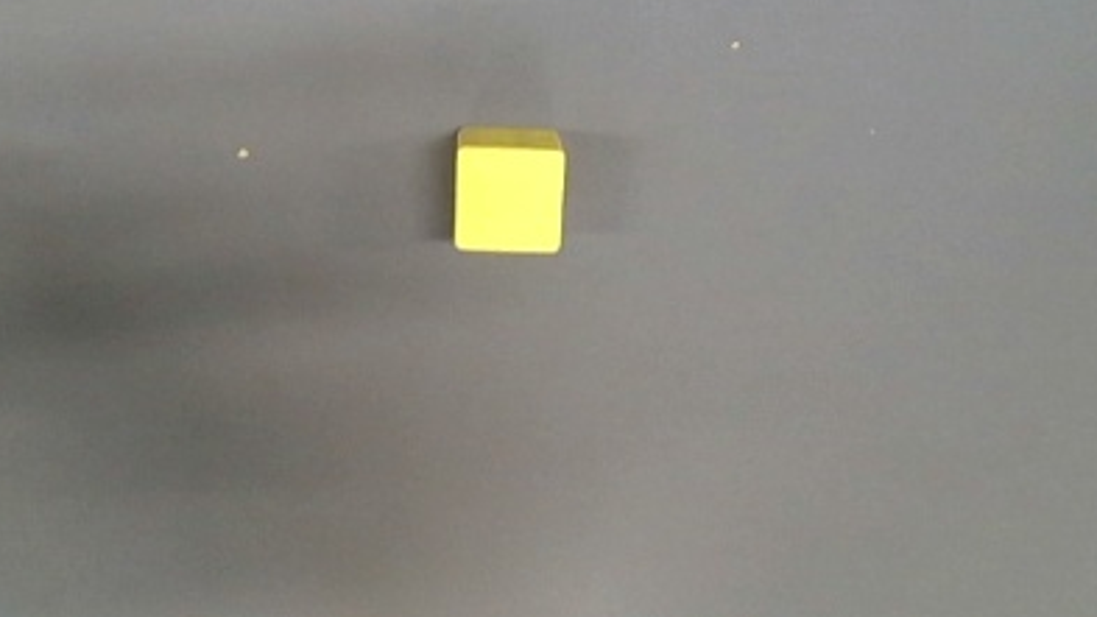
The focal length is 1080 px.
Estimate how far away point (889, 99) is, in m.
0.521
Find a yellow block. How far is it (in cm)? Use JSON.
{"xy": [509, 191], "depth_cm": 49.6}
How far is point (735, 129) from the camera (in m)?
0.528
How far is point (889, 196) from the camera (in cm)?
53.7
